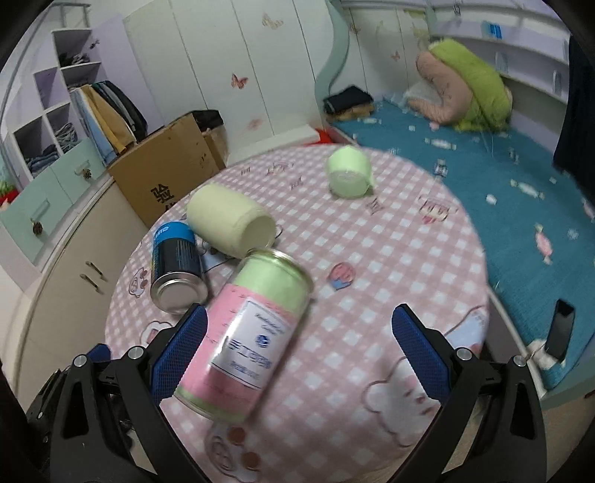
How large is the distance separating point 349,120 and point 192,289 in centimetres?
144.5

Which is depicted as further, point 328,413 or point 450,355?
point 328,413

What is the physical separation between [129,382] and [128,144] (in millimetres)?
1456

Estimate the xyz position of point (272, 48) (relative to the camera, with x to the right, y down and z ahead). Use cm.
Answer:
(-17.1, -130.9, 113.0)

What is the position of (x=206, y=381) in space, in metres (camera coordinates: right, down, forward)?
(-0.058, 0.089, 0.118)

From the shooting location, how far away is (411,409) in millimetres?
118

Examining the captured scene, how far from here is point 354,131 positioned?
1156mm

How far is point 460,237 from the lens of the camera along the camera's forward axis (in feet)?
0.681

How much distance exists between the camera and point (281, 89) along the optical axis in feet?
4.463

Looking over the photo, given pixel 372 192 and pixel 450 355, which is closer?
pixel 450 355

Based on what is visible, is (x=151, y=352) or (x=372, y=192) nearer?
(x=151, y=352)

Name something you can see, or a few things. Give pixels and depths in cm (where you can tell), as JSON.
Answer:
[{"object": "pale yellow cup", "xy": [231, 222], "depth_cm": 23.0}, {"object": "pink checked cloth", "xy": [372, 260], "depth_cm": 22.6}, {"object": "blue cover", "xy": [501, 193]}, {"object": "small light green cup", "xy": [349, 172], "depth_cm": 27.3}, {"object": "cardboard box", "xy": [167, 167], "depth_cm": 89.3}]

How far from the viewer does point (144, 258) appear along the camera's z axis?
35.1 cm

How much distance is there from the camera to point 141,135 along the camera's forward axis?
3.769 feet

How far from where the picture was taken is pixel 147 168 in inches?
33.99

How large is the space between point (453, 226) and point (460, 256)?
45mm

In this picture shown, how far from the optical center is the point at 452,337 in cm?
14.4

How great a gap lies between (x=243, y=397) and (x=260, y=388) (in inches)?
0.61
